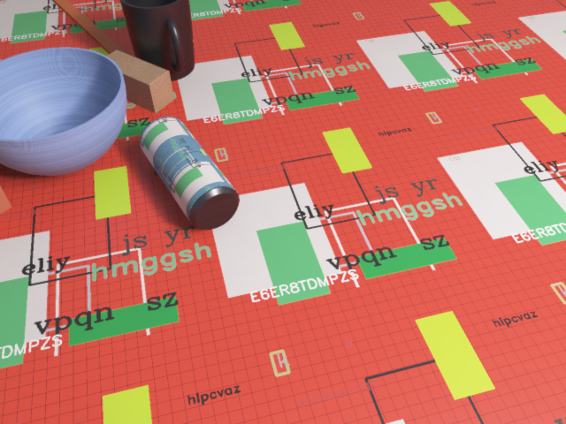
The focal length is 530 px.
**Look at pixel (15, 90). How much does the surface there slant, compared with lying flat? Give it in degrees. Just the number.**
72

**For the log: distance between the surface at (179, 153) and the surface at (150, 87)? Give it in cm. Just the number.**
14.5

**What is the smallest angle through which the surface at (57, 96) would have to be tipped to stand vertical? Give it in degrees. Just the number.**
33

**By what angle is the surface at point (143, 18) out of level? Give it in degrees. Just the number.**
89

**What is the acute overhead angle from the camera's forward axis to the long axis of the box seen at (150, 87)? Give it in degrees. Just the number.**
57

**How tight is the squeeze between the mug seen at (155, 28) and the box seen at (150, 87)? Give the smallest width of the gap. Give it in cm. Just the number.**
1.3

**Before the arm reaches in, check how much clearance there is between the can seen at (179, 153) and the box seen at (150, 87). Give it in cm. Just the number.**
7.5

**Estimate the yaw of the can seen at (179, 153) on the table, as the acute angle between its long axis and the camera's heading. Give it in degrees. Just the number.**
32

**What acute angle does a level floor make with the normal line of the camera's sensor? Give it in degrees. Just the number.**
48

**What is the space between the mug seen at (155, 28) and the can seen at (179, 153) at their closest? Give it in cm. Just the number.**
10.8

